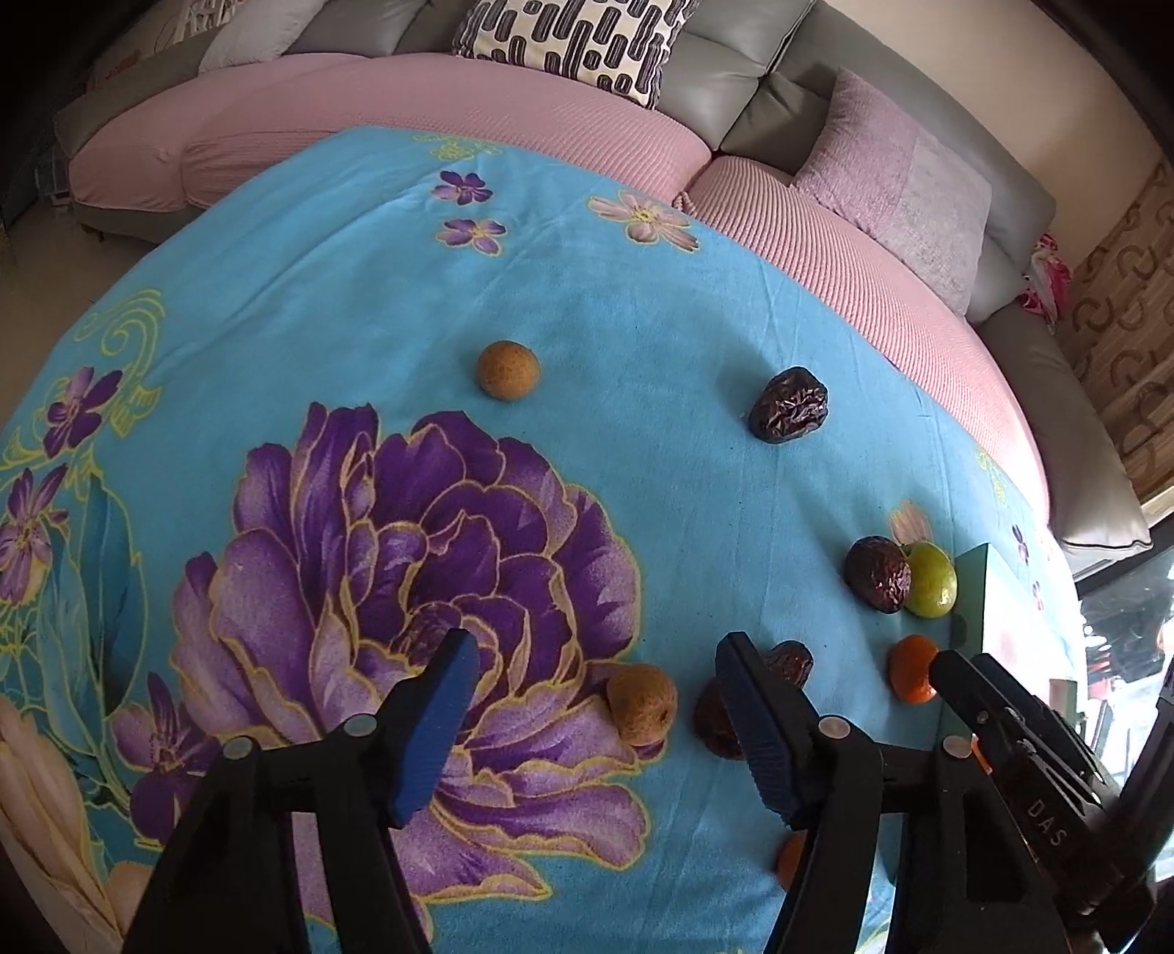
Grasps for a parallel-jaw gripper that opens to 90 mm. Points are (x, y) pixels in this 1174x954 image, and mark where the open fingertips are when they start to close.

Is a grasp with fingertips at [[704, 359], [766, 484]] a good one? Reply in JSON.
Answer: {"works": false, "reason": "misses"}

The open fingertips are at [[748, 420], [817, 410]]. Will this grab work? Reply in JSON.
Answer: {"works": true}

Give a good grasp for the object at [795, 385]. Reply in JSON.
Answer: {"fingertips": [[756, 369], [809, 454]]}

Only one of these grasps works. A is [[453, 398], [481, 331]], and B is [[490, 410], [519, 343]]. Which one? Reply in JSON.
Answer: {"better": "B", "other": "slips"}

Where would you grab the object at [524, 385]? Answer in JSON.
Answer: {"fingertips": [[450, 349], [564, 401]]}

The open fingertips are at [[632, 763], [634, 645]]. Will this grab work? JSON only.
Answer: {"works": true}

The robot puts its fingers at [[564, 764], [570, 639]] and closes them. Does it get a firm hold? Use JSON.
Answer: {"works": false, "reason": "misses"}

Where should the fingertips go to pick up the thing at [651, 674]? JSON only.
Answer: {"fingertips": [[630, 636], [634, 772]]}

